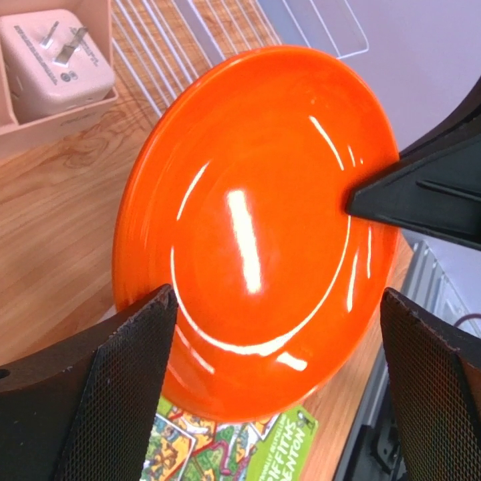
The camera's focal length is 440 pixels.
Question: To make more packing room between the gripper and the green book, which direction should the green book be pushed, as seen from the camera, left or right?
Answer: Left.

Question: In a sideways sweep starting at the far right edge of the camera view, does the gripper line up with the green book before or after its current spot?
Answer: After.

